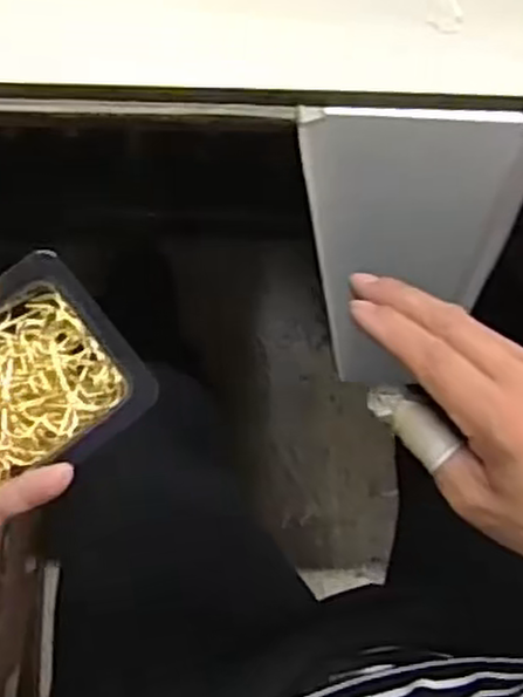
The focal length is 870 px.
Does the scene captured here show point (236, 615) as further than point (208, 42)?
Yes

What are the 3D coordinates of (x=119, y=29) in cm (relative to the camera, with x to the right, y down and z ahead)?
(-7.0, -15.7, 43.6)

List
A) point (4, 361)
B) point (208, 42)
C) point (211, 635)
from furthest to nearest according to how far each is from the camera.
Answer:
point (211, 635)
point (208, 42)
point (4, 361)

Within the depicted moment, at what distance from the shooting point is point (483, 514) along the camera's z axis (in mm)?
364

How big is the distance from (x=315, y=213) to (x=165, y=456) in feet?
0.906

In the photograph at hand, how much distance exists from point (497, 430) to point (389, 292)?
80 millimetres

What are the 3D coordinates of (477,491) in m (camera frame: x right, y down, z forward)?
(0.090, 0.059, 0.361)

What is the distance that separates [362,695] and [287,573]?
259 mm

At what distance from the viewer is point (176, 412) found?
2.183ft

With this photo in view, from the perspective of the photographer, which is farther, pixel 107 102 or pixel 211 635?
pixel 211 635

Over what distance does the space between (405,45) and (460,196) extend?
83 millimetres

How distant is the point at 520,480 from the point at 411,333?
7.3 centimetres

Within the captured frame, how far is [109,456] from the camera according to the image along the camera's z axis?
0.665 metres

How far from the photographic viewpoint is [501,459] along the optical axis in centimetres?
34.3

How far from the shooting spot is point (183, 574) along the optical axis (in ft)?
2.098

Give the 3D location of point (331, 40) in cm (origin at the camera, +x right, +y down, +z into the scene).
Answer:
(3.5, -15.1, 43.4)

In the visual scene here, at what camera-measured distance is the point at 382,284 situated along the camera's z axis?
0.389 m

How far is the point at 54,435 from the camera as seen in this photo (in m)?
0.334

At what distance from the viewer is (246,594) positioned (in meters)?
0.630

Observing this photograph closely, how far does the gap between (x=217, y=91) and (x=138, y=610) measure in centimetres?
38.2

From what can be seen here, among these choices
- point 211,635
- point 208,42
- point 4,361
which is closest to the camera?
point 4,361

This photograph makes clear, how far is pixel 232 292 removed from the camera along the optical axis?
3.881 feet
